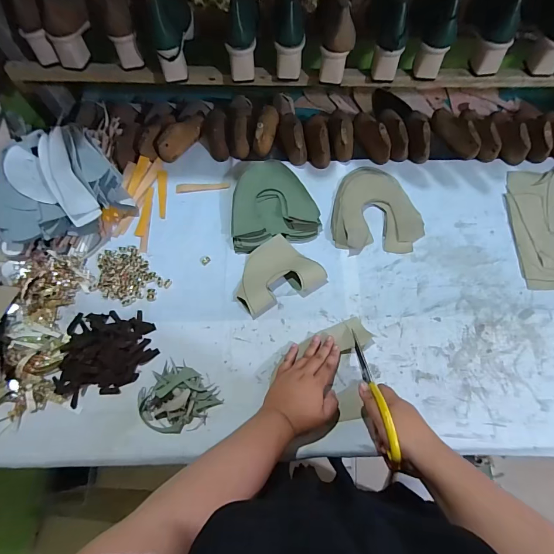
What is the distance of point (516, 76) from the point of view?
69.3 cm

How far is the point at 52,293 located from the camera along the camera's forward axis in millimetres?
635

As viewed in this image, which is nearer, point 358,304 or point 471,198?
point 358,304

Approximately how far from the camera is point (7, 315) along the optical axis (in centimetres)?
61.8

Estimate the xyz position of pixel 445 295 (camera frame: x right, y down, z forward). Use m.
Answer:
(0.308, 0.034, 0.624)

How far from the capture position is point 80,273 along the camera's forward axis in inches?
25.83

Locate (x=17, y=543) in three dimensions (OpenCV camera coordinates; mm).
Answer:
(-859, 882, 1127)

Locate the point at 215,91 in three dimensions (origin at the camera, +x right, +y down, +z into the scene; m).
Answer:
(-0.179, -0.539, 0.988)

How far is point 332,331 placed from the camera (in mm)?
599

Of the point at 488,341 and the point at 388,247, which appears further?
the point at 388,247

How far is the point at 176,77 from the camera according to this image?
672 mm

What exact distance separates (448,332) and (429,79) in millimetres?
502

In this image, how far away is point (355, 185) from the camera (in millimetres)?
700

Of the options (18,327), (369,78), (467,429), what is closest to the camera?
(467,429)

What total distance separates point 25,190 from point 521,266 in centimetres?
93.3

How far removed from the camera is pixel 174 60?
0.645 m

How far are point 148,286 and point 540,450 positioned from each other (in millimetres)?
704

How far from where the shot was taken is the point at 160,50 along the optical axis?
2.048 ft

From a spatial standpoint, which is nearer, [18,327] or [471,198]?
[18,327]

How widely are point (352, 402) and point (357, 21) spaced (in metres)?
0.765

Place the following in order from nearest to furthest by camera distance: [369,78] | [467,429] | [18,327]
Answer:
1. [467,429]
2. [18,327]
3. [369,78]

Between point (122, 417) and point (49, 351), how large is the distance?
178mm

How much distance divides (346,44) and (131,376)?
68.9cm
